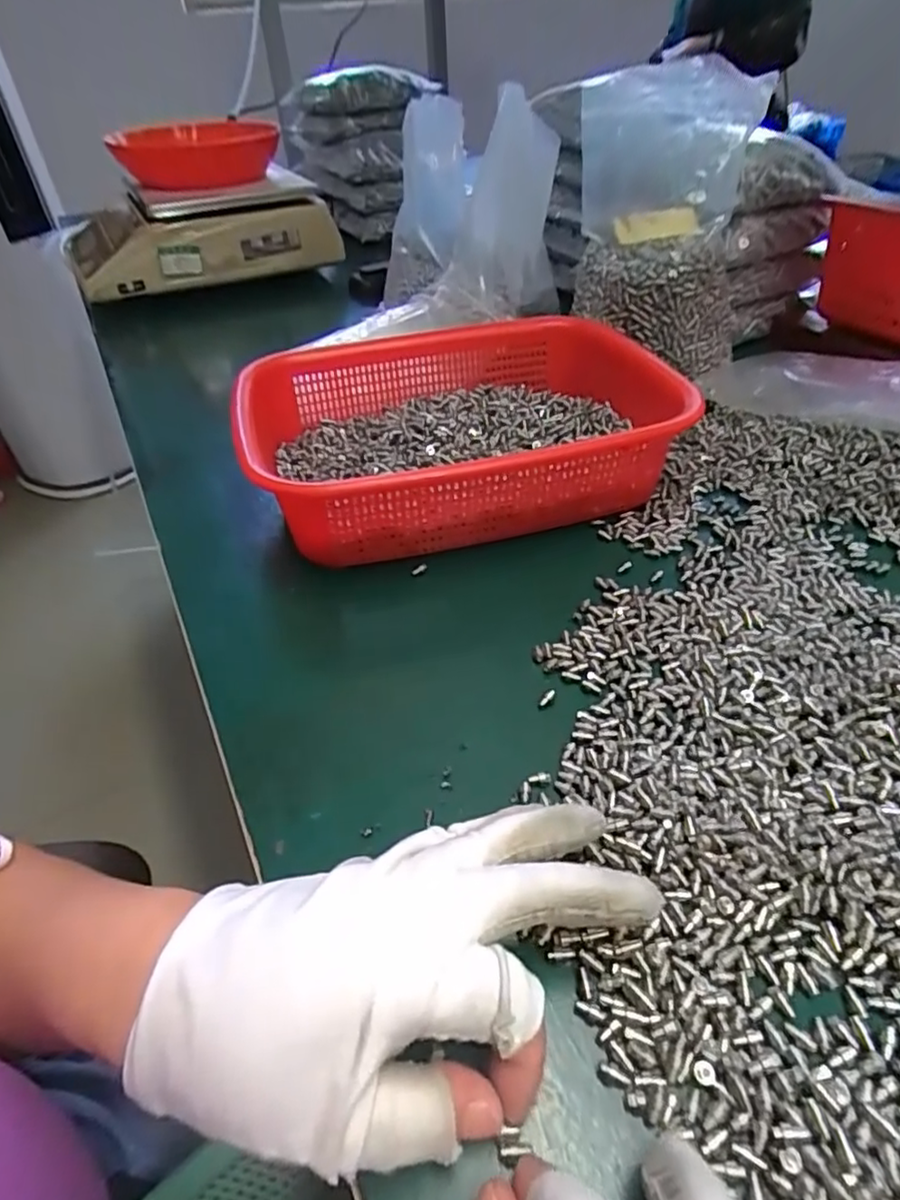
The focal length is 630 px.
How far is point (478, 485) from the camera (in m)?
0.42
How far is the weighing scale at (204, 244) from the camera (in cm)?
92.3
